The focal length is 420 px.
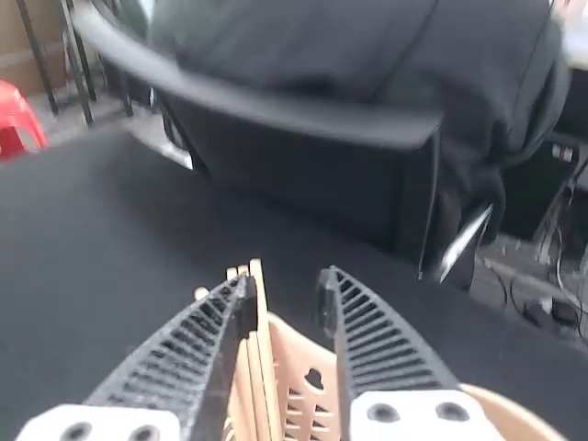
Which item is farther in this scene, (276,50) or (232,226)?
(232,226)

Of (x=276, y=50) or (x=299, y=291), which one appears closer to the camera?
(x=276, y=50)

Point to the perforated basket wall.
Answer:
[303,396]

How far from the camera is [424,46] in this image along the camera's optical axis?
0.289m

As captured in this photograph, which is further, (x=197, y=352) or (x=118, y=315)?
(x=118, y=315)

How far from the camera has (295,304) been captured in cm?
36.5

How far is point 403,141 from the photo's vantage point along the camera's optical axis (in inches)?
10.81

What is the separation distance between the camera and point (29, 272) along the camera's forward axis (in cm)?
37.7

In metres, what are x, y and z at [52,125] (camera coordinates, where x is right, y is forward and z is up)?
(-0.598, 1.062, 0.224)

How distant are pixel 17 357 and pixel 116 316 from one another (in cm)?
7.5

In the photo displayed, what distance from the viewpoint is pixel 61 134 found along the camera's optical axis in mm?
1039

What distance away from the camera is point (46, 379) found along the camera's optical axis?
31.2 cm

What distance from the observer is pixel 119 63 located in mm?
358

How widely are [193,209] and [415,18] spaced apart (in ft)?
0.926

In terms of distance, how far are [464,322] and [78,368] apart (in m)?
0.319

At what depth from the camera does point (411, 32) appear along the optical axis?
28.8 cm

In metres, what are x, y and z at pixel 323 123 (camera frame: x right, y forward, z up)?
(0.025, 0.292, 0.063)

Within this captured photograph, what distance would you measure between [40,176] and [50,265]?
0.473ft
